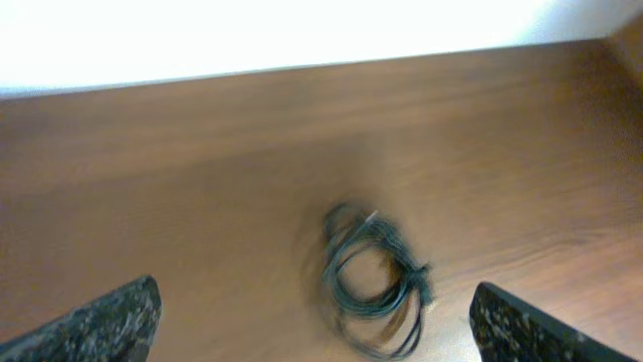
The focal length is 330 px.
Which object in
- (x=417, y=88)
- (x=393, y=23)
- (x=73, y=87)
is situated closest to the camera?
(x=73, y=87)

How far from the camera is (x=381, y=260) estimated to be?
0.458 m

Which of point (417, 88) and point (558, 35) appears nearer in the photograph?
point (417, 88)

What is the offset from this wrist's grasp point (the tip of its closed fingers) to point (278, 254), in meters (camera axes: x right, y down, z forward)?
(-0.057, 0.063, 0.338)

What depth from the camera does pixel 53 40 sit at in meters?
0.392

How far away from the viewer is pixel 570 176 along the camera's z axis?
1.946ft

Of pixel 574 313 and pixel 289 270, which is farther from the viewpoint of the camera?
pixel 574 313

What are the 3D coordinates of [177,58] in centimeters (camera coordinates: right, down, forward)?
(-21.2, -18.0, 47.3)

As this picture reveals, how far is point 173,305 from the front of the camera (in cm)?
38.5

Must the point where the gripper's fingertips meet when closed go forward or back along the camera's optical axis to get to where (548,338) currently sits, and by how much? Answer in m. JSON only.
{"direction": "back", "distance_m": 0.028}

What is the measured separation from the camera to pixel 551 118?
647mm

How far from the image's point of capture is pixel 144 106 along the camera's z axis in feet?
1.569

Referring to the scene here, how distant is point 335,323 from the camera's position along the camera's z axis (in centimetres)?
41.3

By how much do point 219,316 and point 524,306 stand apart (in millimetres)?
380

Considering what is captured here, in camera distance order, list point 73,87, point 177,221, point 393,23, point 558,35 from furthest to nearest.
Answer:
point 558,35 > point 393,23 > point 73,87 > point 177,221

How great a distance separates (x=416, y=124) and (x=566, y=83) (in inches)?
15.91

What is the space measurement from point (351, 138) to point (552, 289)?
38.6 cm

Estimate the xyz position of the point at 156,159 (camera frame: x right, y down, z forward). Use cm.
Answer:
(-23.1, -3.1, 45.1)

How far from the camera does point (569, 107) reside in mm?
672

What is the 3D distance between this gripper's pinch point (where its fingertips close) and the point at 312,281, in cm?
34.7

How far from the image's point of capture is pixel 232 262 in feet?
1.369

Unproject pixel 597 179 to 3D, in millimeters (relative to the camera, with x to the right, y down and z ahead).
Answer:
(515, -5, 605)

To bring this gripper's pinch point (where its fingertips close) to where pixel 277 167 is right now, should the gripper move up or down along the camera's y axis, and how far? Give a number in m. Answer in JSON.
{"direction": "up", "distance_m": 0.055}

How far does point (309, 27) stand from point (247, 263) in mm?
356

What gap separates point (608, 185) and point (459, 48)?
0.382 meters

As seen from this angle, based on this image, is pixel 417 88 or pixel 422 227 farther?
pixel 417 88

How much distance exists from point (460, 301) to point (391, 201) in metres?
0.170
